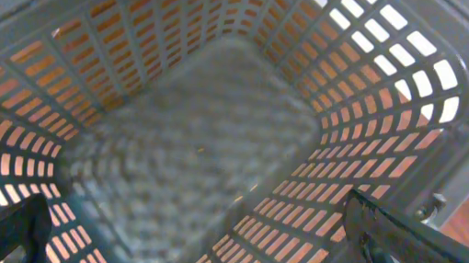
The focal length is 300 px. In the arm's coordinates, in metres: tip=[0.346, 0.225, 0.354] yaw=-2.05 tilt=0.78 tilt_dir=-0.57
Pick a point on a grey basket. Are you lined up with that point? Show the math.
Grey basket: pixel (211, 79)
Spot straight below the gripper: (175, 204)
Gap right in the image ~ 0.051 m
Gap up in the image ~ 0.188 m
Image right, in the arm's axes = (cos(yaw), sin(yaw)) = (cos(-2.05), sin(-2.05)) = (-0.461, -0.887)
Image up, in the arm's axes = (-sin(yaw), cos(yaw)) = (0.887, -0.461)
Move = gap right * image right + gap up * image up = 0.051 * (-0.461, -0.887) + 0.188 * (0.887, -0.461) = (0.143, -0.132) m
Target = tip + move = (0.346, 0.225) + (0.143, -0.132) = (0.489, 0.093) m
Length of the move = sqrt(0.143**2 + (-0.132)**2) = 0.195 m
Lined up (within 0.02 m)? 0.195 >= 0.02, so no
